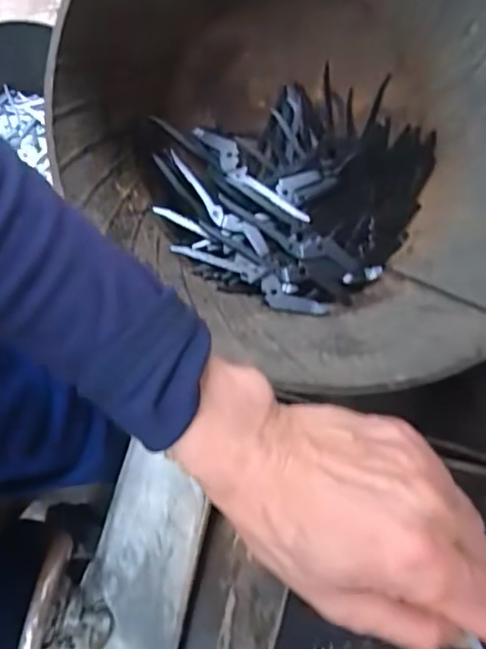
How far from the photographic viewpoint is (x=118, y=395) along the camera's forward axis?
257 mm

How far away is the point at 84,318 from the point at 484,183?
0.423 metres

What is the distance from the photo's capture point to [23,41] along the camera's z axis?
97.6cm

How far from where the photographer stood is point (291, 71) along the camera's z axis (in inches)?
23.51

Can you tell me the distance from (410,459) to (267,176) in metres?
0.391

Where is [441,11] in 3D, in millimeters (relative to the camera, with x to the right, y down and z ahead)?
(171, -285, 555)

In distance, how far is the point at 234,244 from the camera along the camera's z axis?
56.1cm

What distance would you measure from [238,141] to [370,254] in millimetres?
175

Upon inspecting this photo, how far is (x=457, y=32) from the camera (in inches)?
21.91

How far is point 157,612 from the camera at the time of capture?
42.3 cm

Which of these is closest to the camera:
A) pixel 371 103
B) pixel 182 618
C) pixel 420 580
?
pixel 420 580

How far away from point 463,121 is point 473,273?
16.5 centimetres

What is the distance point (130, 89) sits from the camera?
48.4cm

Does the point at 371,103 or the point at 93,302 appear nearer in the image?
the point at 93,302

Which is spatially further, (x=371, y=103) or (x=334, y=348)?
(x=371, y=103)

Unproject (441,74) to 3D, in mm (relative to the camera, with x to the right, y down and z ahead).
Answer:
(178, -239, 585)

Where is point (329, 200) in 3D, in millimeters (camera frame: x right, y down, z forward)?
(76, -122, 580)

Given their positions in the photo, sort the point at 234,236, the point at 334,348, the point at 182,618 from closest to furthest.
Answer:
the point at 182,618 < the point at 334,348 < the point at 234,236

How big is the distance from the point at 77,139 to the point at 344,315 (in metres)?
0.280

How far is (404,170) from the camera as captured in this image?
0.602 metres

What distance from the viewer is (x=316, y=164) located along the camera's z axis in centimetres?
59.3

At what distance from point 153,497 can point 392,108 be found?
17.81 inches

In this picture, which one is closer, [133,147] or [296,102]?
[133,147]
